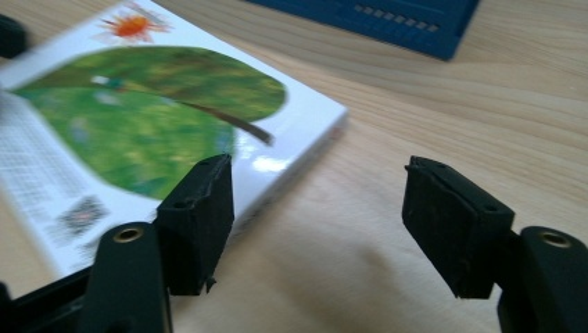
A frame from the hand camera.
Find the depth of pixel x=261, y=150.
about 139mm
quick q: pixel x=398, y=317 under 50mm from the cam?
no
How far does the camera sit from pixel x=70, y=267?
about 105mm
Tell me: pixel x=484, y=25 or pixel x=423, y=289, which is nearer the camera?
pixel x=423, y=289
